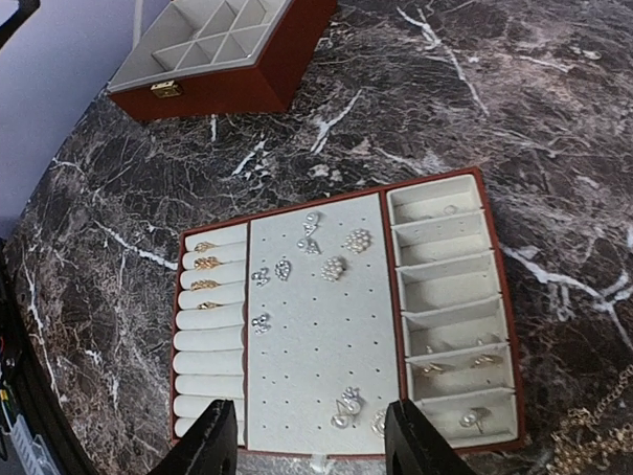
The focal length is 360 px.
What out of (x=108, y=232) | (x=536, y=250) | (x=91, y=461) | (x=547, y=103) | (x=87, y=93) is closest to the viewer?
(x=536, y=250)

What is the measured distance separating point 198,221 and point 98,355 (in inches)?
6.35

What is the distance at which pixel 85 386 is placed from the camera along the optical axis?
0.27m

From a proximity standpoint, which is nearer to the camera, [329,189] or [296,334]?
[296,334]

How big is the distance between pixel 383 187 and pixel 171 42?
1.259 ft

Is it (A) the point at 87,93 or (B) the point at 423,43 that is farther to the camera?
(A) the point at 87,93

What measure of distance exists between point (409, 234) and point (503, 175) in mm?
79

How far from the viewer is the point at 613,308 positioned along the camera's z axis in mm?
155

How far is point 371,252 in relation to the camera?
0.658ft

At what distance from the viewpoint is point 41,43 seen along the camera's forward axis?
16.37 inches

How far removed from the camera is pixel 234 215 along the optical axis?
0.28m

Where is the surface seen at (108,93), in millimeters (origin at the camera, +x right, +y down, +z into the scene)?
(-244, -169, 348)

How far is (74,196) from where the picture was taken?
1.304 feet

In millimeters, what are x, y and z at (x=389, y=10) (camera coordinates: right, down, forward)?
(76, -230, 310)

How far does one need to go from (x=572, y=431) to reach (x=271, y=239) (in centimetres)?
21.7

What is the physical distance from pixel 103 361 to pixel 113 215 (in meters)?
0.16

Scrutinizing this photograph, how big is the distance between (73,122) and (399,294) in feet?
2.07

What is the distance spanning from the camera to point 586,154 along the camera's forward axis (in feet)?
0.63

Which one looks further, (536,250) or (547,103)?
(547,103)

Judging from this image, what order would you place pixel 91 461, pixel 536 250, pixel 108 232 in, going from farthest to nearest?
1. pixel 108 232
2. pixel 91 461
3. pixel 536 250

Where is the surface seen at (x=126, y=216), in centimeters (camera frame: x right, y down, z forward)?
(-19.6, -2.2, 33.3)

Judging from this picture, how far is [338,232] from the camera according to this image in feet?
0.70

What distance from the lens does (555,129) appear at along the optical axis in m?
0.21
